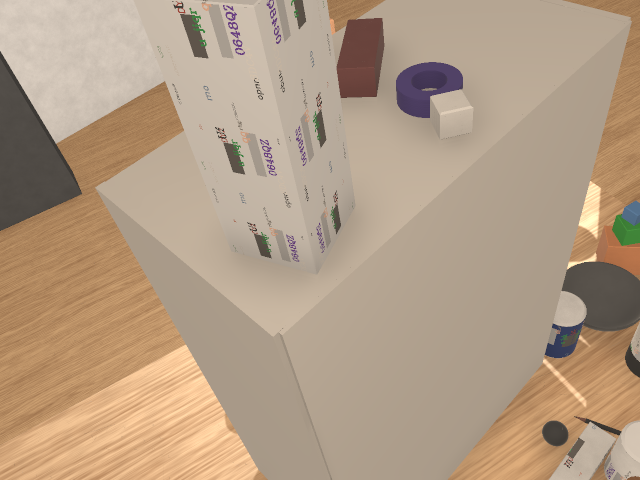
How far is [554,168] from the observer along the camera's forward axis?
61.2 cm

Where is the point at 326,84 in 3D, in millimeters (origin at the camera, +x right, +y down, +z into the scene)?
(4, -95, 358)

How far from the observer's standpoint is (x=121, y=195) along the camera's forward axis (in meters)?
0.505

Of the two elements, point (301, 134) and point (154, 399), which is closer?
point (301, 134)

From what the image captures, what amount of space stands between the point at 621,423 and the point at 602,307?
229 millimetres

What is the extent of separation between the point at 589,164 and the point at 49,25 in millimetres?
2877

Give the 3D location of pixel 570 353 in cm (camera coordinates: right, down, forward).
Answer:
(44.7, 20.2, 104.6)

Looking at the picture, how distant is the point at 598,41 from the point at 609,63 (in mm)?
37

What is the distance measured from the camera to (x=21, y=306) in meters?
2.408

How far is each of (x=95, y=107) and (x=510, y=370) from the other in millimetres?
2933

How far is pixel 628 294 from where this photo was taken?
1.099 meters

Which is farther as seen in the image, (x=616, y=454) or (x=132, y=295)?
(x=132, y=295)

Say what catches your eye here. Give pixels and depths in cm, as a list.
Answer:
- ball [555,433]: 92.7 cm

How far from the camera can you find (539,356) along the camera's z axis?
100.3 centimetres

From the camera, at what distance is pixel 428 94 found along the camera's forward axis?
50.8 cm

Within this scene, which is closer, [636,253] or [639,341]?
[639,341]

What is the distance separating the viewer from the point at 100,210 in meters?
2.743

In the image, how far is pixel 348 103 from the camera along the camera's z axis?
548 mm
